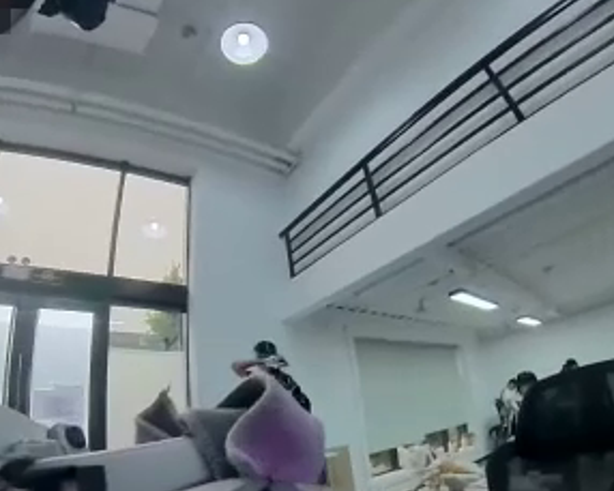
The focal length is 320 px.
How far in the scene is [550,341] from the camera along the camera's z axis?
15.134ft

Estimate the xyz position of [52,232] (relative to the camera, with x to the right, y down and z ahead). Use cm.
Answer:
(-237.8, -22.8, 260.0)

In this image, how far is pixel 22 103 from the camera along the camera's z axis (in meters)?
2.622

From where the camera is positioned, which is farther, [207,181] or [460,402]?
[460,402]

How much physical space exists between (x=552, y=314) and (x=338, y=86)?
468.6cm

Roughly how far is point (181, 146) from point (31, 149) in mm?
1695

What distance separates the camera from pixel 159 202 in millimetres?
3526

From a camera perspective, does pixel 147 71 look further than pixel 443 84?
Yes

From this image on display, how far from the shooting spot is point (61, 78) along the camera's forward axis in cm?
299.7

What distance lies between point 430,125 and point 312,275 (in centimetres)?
171.1

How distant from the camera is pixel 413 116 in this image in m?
2.743

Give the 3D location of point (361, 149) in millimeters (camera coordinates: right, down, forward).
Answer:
(551, -981, 3325)

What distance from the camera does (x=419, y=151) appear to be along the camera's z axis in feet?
8.884

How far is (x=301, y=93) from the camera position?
3967 millimetres

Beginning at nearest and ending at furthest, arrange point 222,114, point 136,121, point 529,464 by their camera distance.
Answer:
point 529,464
point 136,121
point 222,114

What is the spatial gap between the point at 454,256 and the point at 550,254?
1.261 meters

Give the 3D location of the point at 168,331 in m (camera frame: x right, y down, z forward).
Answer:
(-1.343, 0.798, 2.890)

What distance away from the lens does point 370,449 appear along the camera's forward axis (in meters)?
3.567

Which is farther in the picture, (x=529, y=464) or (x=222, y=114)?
(x=222, y=114)

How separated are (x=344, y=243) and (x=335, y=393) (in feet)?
5.897

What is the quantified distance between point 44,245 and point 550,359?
6998 mm

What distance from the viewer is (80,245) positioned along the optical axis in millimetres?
2719

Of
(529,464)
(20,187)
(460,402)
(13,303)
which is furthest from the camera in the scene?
(460,402)
